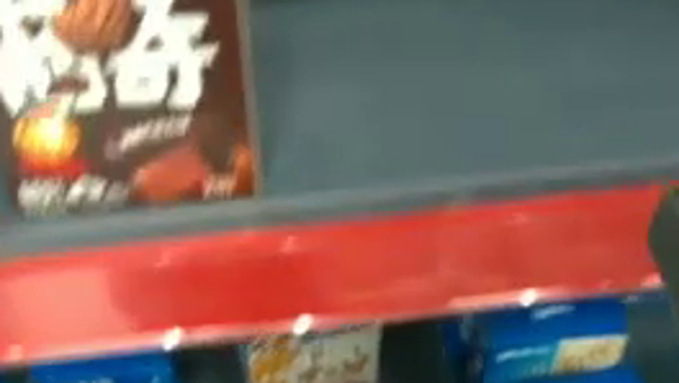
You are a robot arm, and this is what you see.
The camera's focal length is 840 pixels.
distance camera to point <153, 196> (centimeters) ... 29.1
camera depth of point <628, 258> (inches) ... 12.5
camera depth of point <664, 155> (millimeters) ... 320
